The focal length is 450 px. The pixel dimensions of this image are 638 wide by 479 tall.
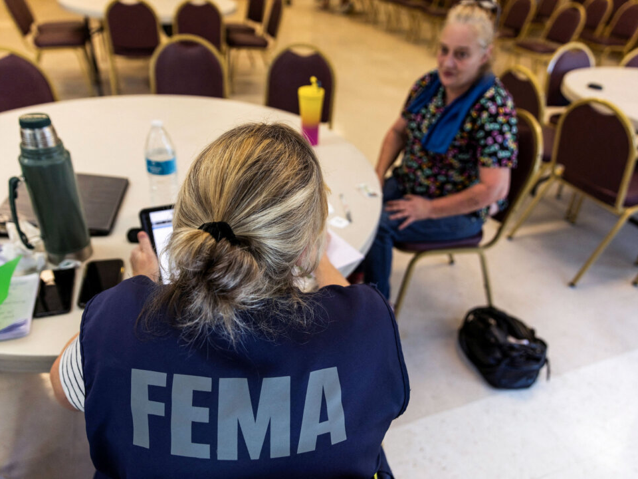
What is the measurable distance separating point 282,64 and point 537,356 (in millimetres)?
1882

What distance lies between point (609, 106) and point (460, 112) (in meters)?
0.85

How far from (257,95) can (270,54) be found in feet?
4.86

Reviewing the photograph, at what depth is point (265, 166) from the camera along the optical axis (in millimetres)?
630

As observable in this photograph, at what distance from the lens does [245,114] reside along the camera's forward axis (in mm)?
1993

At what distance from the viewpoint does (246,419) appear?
620 millimetres

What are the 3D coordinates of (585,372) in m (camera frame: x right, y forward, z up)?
(1.11, 1.86, -0.55)

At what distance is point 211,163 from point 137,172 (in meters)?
0.92

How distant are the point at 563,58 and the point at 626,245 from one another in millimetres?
1405

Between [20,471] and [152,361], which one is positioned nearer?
[152,361]

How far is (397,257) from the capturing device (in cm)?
242

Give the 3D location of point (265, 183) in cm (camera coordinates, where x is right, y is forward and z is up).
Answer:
(-7, 62, 8)

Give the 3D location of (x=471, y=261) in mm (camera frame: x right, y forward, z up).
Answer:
(834, 2447, -118)

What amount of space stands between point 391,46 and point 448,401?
20.1 ft

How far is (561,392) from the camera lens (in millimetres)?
1769

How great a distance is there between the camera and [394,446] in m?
1.55

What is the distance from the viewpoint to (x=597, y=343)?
200 centimetres

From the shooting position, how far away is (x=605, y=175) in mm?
2114

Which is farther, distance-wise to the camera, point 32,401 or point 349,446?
point 32,401

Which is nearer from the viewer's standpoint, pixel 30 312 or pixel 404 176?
pixel 30 312

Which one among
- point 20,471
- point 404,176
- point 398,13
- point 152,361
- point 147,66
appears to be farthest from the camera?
point 398,13

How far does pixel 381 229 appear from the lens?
1.74 m

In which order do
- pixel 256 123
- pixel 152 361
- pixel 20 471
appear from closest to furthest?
pixel 152 361, pixel 256 123, pixel 20 471
